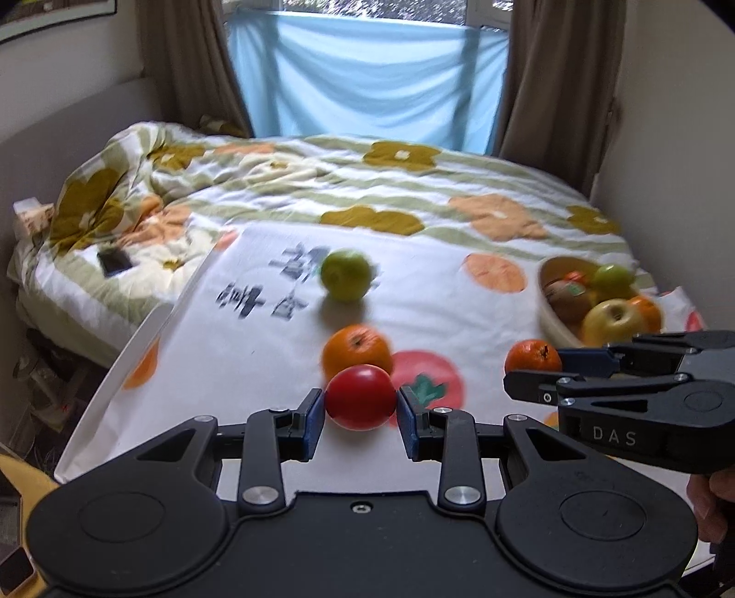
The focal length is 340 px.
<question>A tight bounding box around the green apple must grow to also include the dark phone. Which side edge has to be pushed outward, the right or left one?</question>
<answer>left</answer>
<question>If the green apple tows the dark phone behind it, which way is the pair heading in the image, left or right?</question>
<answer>right</answer>
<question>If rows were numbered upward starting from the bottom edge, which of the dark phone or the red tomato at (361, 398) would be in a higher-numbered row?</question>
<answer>the dark phone</answer>
